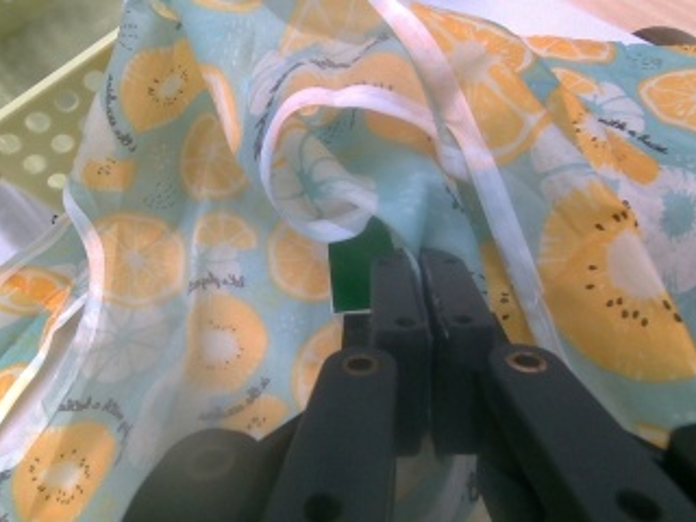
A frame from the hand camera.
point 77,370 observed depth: 21.2 cm
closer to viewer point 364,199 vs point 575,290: Point 364,199
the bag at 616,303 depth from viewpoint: 15.3 cm
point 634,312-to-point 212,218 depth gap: 8.6 cm
